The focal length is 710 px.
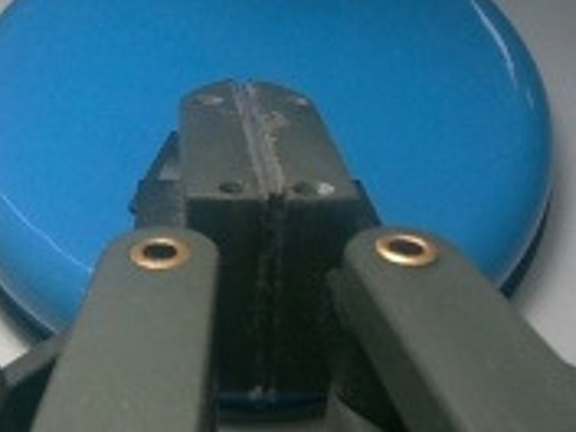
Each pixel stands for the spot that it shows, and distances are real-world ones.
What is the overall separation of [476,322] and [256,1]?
0.415 ft

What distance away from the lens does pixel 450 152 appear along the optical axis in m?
0.154

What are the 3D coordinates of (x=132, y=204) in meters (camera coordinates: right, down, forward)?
(-0.031, -0.002, 0.138)

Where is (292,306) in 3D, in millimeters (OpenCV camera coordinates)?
(0, 11, 88)

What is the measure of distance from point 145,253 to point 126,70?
0.312 ft

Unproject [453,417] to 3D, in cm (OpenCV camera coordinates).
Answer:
(1.2, 1.5, 5.8)

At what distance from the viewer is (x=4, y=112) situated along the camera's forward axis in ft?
0.496

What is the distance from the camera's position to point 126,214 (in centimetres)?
14.0

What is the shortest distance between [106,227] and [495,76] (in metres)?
0.094

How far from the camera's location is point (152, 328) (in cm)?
6.3

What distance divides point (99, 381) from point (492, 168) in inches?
4.52

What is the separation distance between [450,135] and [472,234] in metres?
0.023

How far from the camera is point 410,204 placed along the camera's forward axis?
14.7cm

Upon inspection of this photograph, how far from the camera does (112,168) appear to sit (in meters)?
0.145

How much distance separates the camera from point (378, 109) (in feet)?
0.521

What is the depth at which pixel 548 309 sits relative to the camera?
0.163 meters

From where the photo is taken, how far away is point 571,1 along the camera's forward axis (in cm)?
21.9

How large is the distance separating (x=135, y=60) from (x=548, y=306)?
10.6cm
